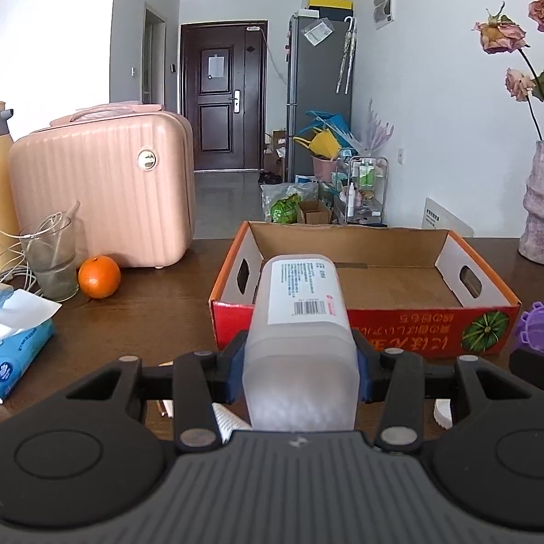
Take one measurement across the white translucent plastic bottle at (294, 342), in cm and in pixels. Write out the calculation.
Real span ≈ 3.6 cm
Edge pixels: (246, 342), (354, 342)
Span in pixels = 354 - 246 = 108 px
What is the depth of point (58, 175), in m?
0.404
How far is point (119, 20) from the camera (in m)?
2.016
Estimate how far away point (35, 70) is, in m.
1.886
